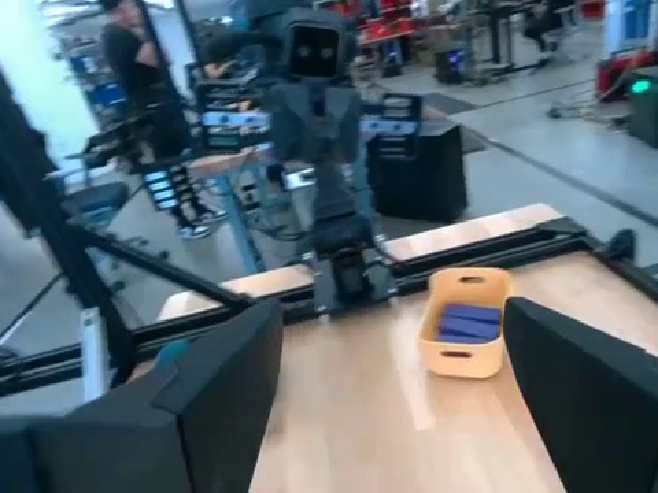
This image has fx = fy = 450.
What's nearer the camera in this picture, point (102,281) or point (513,63)?
Options: point (513,63) | point (102,281)
Answer: point (102,281)
Which one is farther, camera-wise: point (224,407) or point (510,437)?
Options: point (510,437) | point (224,407)
Answer: point (510,437)
Estimate depth: point (647,314).
Options: 51.0 centimeters | 88.9 centimeters
Answer: 51.0 centimeters
Which is nearest the camera out of point (624,60) and point (307,340)?
Options: point (624,60) | point (307,340)
Answer: point (307,340)
